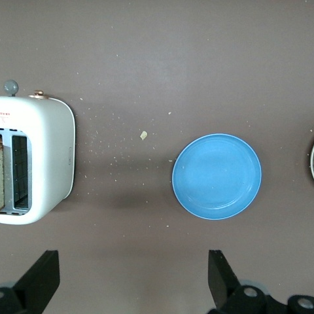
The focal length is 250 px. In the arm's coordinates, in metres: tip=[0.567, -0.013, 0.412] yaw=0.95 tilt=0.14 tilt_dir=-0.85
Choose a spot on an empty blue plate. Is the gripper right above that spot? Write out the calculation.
Empty blue plate: pixel (217, 175)
Where the gripper would land: (152, 145)
Offset right in the picture ≈ 0.148 m
Offset up in the picture ≈ -0.070 m
Picture right, in the arm's axes = (cos(yaw), sin(yaw)) = (cos(0.95), sin(0.95)) = (0.582, 0.813)
Picture up, in the arm's axes = (-sin(yaw), cos(yaw)) = (-0.813, 0.582)
Move = offset right · picture right + offset up · picture up = 0.148 · (0.582, 0.813) + (-0.070) · (-0.813, 0.582) = (0.143, 0.080) m
Goal = tip + move = (0.567, -0.013) + (0.143, 0.080) = (0.710, 0.067) m
Length of the move = √(0.143² + 0.080²) = 0.164 m
Lined up (within 0.02 m)? 0.164 ≥ 0.02, so no
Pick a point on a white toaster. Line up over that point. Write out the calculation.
White toaster: pixel (51, 150)
Where the gripper would land: (152, 145)
Offset right in the picture ≈ -0.171 m
Offset up in the picture ≈ 0.018 m
Picture right, in the arm's axes = (cos(yaw), sin(yaw)) = (cos(0.95), sin(0.95)) = (0.582, 0.813)
Picture up, in the arm's axes = (-sin(yaw), cos(yaw)) = (-0.813, 0.582)
Move = offset right · picture right + offset up · picture up = -0.171 · (0.582, 0.813) + 0.018 · (-0.813, 0.582) = (-0.114, -0.129) m
Goal = tip + move = (0.567, -0.013) + (-0.114, -0.129) = (0.453, -0.142) m
Length of the move = √((-0.114)² + (-0.129)²) = 0.172 m
Already lined up (within 0.02 m)? 0.172 ≥ 0.02, so no
